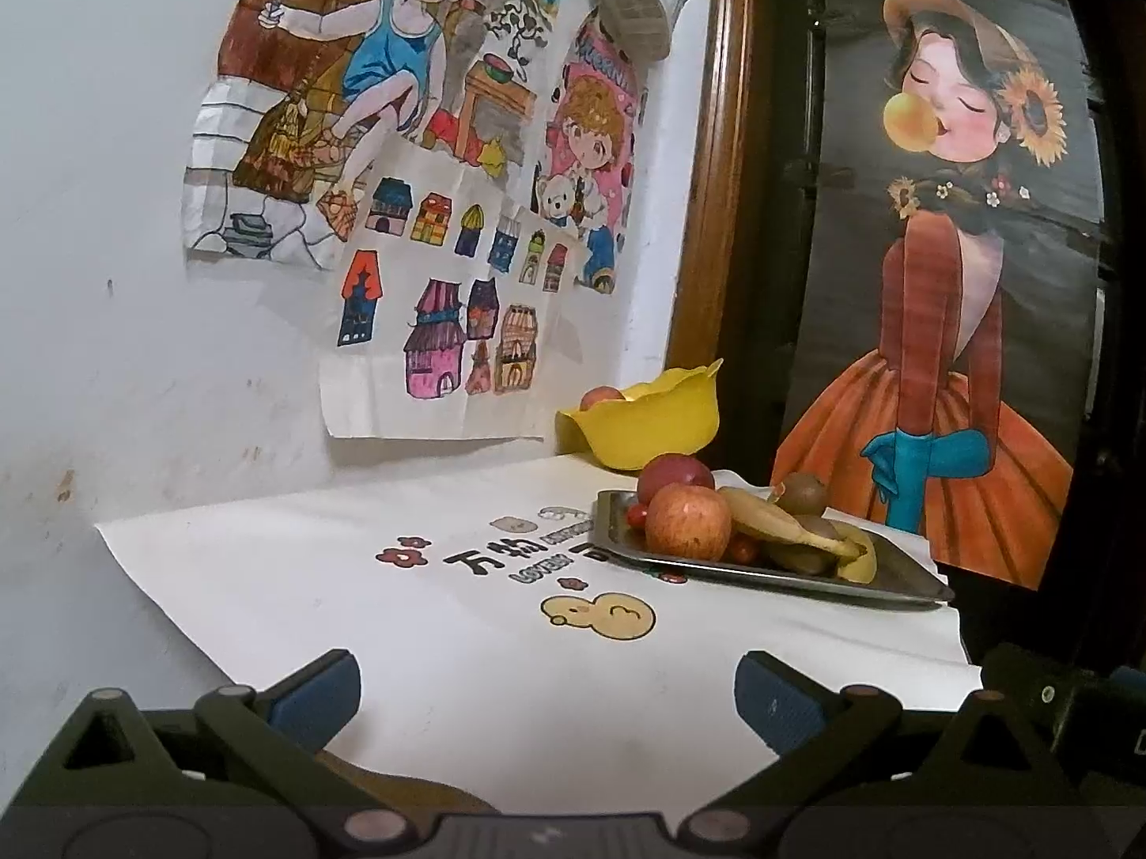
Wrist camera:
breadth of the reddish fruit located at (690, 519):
6.3 centimeters.
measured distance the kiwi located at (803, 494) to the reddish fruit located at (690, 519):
14.4 centimeters.
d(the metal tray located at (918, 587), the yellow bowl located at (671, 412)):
34.9 centimeters.
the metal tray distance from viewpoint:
42.8 centimeters.
